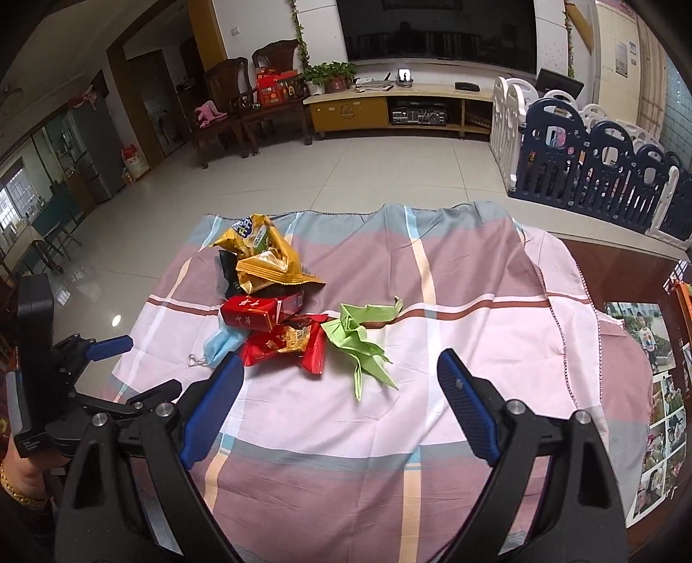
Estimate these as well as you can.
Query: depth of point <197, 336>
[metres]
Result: Estimated at 0.318 metres.
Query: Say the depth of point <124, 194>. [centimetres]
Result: That's 270.2 centimetres.
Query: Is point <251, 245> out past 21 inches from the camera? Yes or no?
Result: no
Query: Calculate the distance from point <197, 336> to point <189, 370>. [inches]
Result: I get 2.0 inches.
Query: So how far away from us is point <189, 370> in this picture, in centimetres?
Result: Close to 28.3 centimetres.
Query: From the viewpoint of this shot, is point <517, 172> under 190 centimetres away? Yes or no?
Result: yes
